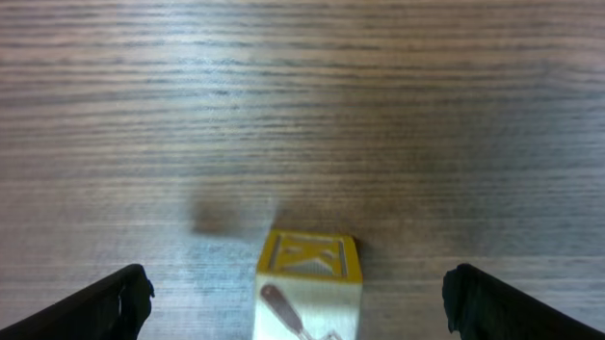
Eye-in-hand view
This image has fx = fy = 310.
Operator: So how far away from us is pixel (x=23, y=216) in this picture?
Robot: Pixel (x=23, y=216) sits about 11.9 cm away.
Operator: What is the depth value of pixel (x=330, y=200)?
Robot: About 10.9 cm from the camera.
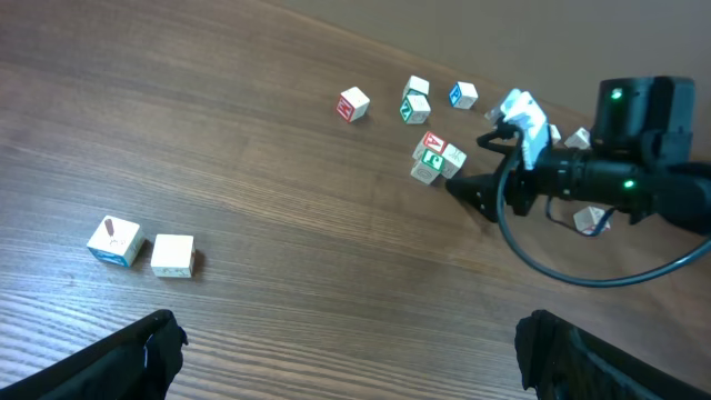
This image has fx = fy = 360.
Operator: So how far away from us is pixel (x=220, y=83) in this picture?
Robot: Pixel (x=220, y=83) sits about 45.9 cm away.
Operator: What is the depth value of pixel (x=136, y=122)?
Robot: About 39.5 cm from the camera.
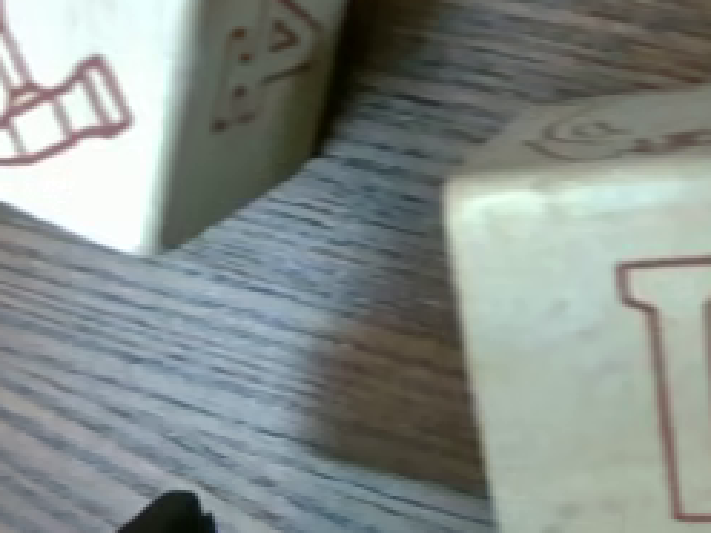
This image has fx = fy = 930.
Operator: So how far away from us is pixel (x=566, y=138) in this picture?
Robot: Pixel (x=566, y=138) sits about 6.6 cm away.
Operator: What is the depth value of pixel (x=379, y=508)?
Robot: About 11.0 cm from the camera.
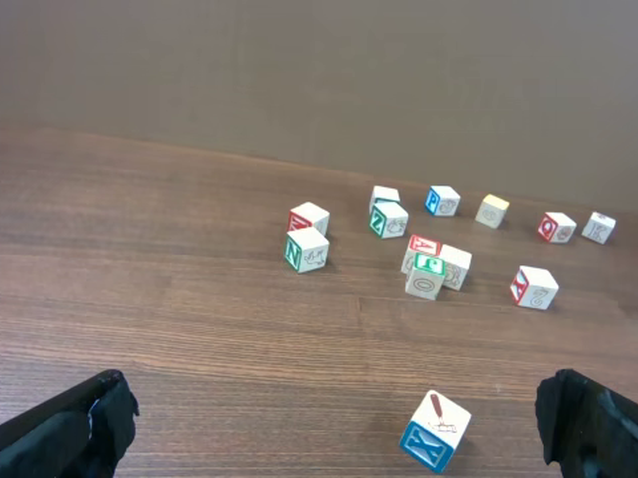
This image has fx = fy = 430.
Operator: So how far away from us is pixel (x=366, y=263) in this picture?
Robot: Pixel (x=366, y=263) sits about 43.6 cm away.
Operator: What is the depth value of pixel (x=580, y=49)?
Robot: About 54.0 cm from the camera.
